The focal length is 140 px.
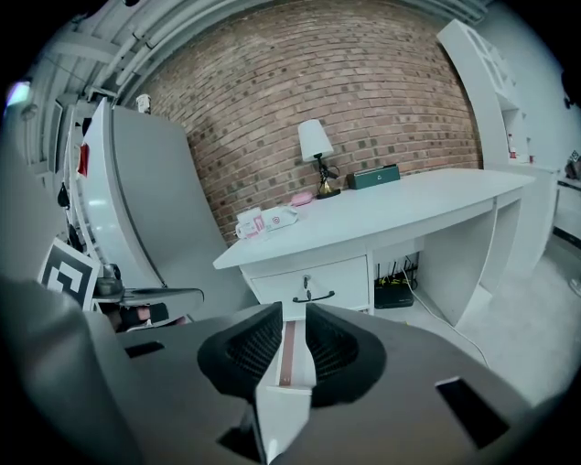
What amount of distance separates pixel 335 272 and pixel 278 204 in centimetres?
64.7

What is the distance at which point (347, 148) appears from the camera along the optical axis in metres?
0.736

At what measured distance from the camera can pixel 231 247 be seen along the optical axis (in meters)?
0.387

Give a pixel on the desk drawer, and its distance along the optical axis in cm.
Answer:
(313,283), 36.1 cm

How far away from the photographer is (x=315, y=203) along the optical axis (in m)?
0.649

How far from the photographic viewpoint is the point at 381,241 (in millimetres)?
304

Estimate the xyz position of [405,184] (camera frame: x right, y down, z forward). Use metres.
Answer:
(0.500, -0.210, 0.482)

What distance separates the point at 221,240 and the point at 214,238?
0.074 meters

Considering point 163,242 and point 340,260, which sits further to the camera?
point 163,242

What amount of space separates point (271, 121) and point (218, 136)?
37.5 centimetres

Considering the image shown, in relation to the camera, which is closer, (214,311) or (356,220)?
(356,220)

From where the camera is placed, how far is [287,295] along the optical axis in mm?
387

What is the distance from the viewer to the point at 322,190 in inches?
29.45

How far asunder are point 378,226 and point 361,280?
18.8 centimetres

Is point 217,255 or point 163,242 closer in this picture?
point 163,242

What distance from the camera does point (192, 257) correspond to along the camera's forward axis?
0.643 metres

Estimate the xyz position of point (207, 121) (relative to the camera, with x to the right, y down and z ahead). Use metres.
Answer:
(-0.584, -0.780, 0.735)

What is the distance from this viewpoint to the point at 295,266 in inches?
13.65
